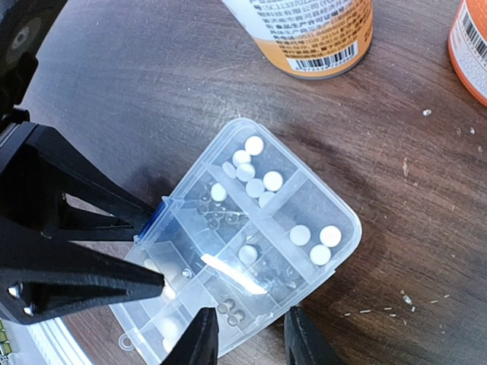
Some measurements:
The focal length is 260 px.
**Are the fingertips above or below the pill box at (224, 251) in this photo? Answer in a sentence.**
In the photo, the fingertips are below the pill box at (224, 251).

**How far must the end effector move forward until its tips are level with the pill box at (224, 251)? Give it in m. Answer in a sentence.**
Along the gripper's pointing direction, the pill box at (224, 251) lies ahead of the fingertips by 0.025 meters.

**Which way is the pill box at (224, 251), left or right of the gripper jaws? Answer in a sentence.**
To line up with the pill box at (224, 251), the gripper must shift left.

